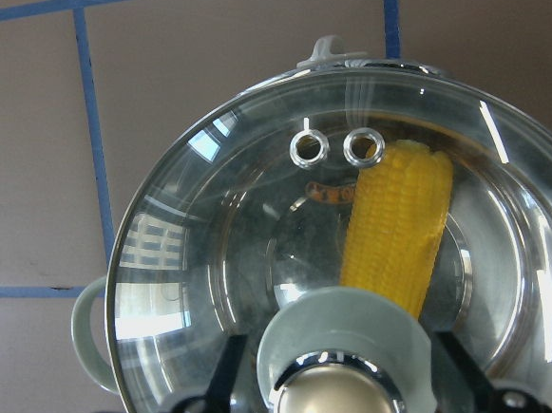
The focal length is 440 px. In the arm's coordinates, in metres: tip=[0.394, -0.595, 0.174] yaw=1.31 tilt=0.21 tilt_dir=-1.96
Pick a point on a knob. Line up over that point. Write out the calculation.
Knob: pixel (333, 401)
Spot straight below the gripper: (339, 352)
Offset right in the picture ≈ 0.001 m
Offset up in the picture ≈ -0.008 m
Picture right, in the arm's axes = (cos(yaw), sin(yaw)) = (cos(1.31), sin(1.31)) = (0.258, 0.966)
Picture up, in the arm's axes = (-sin(yaw), cos(yaw)) = (-0.966, 0.258)
Move = offset right × picture right + offset up × picture up = 0.001 × (0.258, 0.966) + (-0.008) × (-0.966, 0.258) = (0.008, -0.001) m
Target = tip + move = (0.394, -0.595) + (0.008, -0.001) = (0.402, -0.596) m
Distance to move = √(0.008² + (-0.001)²) = 0.008 m
Lined up to begin with (within 0.02 m)? 0.008 < 0.02, so yes
